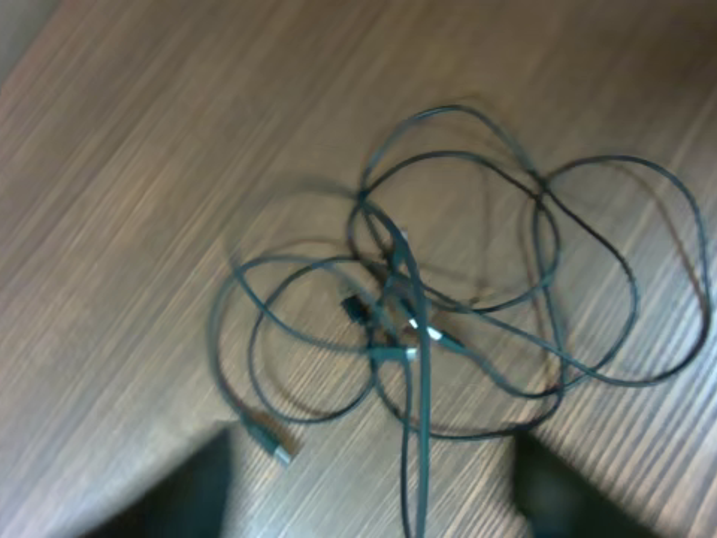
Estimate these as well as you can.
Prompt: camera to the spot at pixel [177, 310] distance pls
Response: The spot at pixel [177, 310] lies at roughly 14.9 in from the camera.

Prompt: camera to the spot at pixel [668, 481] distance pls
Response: The spot at pixel [668, 481] lies at roughly 12.2 in from the camera.

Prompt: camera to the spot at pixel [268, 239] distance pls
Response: The spot at pixel [268, 239] lies at roughly 14.8 in from the camera.

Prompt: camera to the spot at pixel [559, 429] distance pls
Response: The spot at pixel [559, 429] lies at roughly 12.7 in from the camera.

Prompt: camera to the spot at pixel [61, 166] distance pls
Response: The spot at pixel [61, 166] lies at roughly 16.2 in from the camera.

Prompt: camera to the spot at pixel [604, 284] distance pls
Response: The spot at pixel [604, 284] lies at roughly 13.1 in from the camera.

